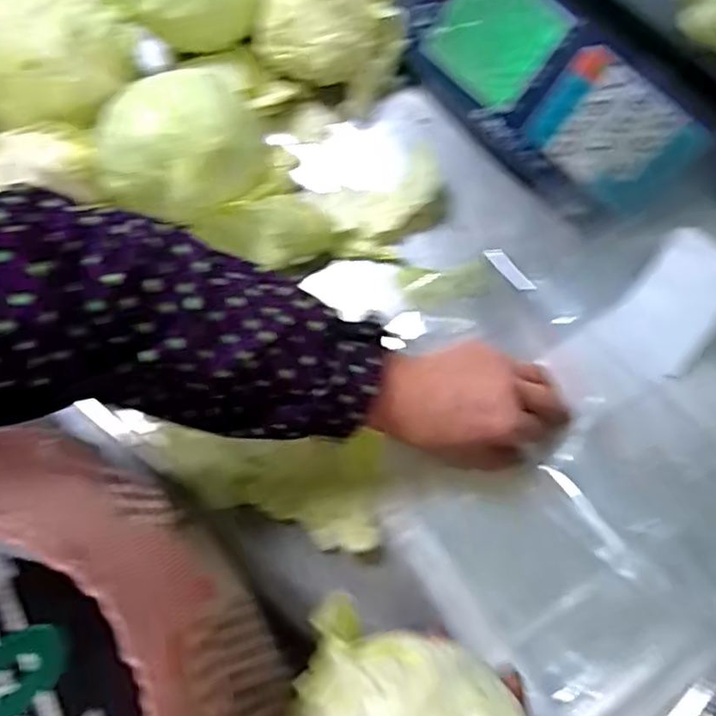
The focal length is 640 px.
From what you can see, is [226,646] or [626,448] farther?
[626,448]

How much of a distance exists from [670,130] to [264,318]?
0.32 meters

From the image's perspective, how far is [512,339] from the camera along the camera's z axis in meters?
0.49

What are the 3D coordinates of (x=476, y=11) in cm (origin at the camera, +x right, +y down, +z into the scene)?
(9.4, -27.8, 48.0)

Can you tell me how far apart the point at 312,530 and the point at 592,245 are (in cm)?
29.7

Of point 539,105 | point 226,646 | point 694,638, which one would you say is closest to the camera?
point 226,646

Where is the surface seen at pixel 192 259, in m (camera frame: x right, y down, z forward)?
(-0.088, -0.055, 0.355)

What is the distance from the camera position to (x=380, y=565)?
0.48 metres

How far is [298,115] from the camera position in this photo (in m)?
0.56

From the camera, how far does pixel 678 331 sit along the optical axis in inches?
17.30

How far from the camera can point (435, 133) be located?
53.3cm

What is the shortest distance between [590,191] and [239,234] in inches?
10.62

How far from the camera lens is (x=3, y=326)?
27.7 centimetres

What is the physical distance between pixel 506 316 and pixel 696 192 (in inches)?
6.56

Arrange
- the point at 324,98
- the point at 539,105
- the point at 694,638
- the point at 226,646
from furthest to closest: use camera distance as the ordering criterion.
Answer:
the point at 324,98, the point at 539,105, the point at 694,638, the point at 226,646

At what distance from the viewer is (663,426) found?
443mm

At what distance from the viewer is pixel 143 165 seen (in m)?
0.45

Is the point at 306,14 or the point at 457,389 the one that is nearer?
the point at 457,389

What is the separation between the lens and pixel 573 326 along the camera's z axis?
1.538 ft

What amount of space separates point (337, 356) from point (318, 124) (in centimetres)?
26.7

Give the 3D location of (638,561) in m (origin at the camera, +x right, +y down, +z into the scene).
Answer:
(0.195, 0.139, 0.437)

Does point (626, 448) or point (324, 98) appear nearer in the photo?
point (626, 448)

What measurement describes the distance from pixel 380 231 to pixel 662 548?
313mm
